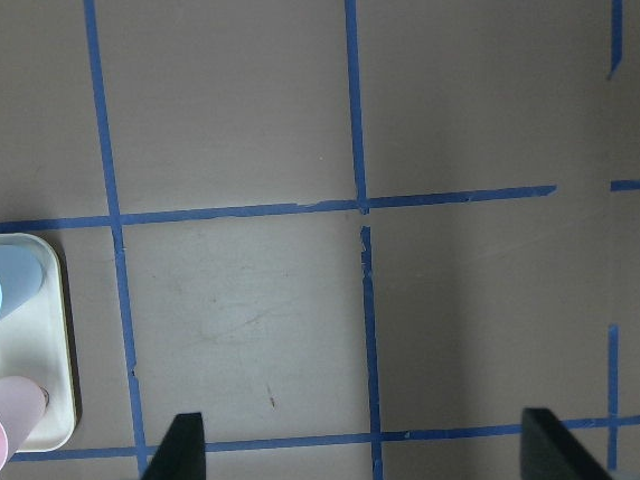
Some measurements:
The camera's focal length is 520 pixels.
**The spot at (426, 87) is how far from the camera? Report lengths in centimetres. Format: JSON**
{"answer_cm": 48.5}

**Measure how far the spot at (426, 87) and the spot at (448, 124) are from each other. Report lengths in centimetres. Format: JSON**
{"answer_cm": 4.0}

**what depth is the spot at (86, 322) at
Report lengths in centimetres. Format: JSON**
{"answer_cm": 51.8}

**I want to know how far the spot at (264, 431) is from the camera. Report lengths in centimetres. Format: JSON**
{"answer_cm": 53.2}

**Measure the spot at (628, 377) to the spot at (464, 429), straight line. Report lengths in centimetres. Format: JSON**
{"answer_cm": 17.1}

